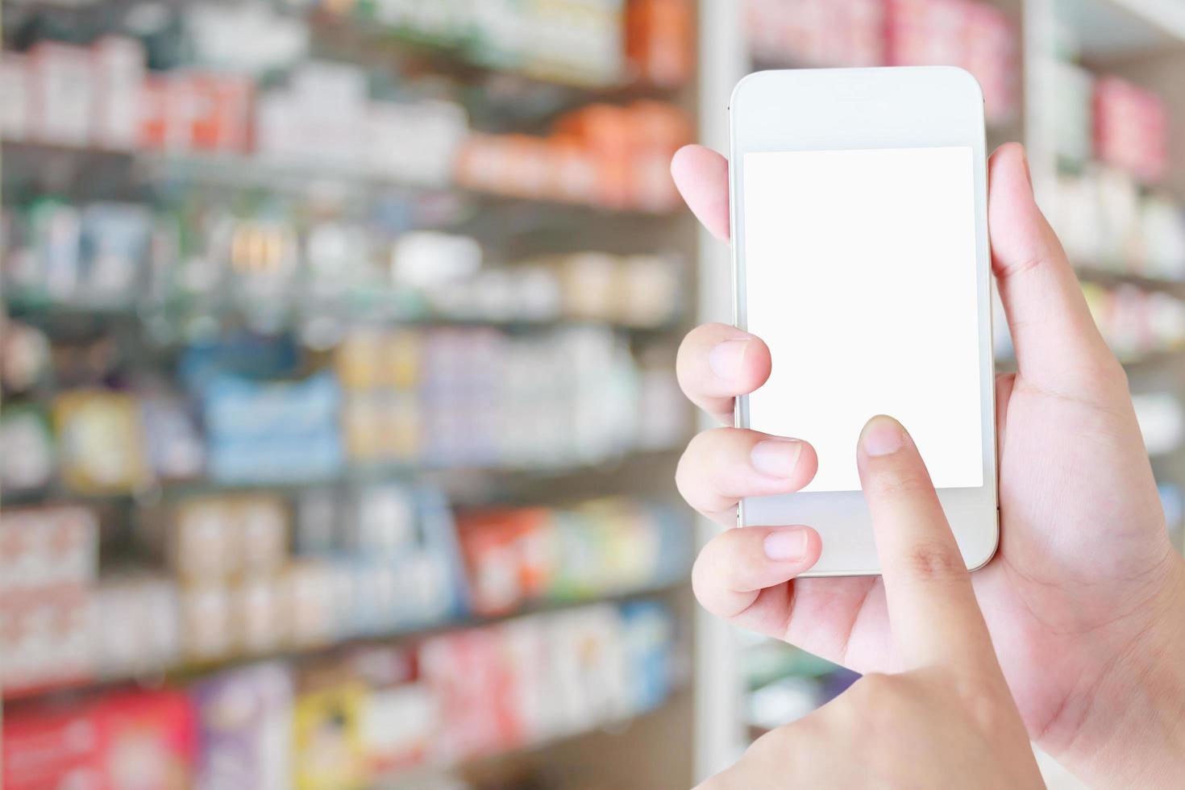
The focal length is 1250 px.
Measure the width of the white smartphone from the image. [millimeters] No need to be exact. -> 58
The length of the white smartphone is what (millimeters)? No need to be exact. -> 114
At what distance from the camera does the white smartphone appear (millimeters)? No need to be exact. -> 284
